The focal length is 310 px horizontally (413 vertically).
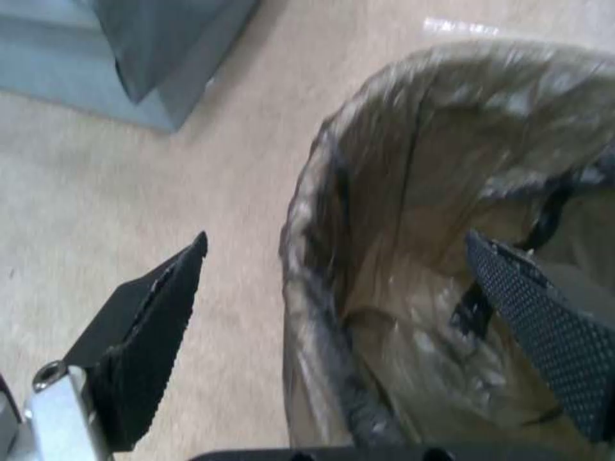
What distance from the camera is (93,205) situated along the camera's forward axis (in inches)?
20.68

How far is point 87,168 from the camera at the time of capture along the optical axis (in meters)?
0.566

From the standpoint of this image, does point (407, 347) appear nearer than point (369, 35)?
Yes

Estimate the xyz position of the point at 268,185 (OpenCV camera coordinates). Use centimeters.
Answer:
(-5.7, -6.1, 50.4)

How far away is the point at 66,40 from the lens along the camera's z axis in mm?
482

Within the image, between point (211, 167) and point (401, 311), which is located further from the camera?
point (211, 167)

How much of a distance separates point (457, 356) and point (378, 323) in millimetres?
90

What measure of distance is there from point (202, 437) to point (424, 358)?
26.1cm

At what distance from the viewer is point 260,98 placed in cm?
60.0

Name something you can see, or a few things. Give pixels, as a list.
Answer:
- trash bin (410,159)

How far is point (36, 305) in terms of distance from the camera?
452 mm

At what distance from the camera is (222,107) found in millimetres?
601

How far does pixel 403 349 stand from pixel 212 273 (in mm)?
265

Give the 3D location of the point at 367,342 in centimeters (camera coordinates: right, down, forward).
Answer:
(7.4, 9.4, 37.1)

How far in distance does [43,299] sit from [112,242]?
107 millimetres

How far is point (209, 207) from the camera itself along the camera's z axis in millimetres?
496

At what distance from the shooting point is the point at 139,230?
1.612 feet

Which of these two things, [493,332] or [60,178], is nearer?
[493,332]
